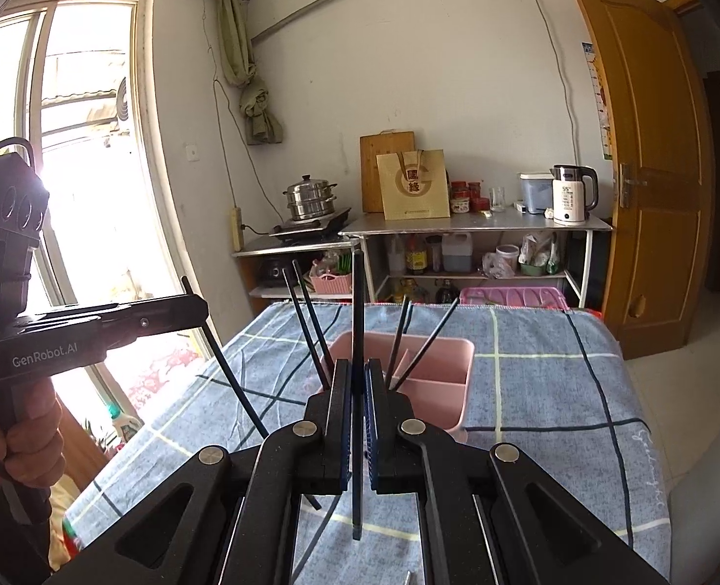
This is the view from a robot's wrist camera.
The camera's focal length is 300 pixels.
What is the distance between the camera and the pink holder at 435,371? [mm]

309 millimetres

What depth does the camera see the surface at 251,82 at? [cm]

144.6 centimetres

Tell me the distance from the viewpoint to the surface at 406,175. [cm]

127.3 centimetres

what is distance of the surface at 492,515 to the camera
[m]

0.053 metres

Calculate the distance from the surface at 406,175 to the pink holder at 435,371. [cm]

114.7 centimetres

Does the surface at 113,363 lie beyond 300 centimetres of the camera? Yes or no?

no

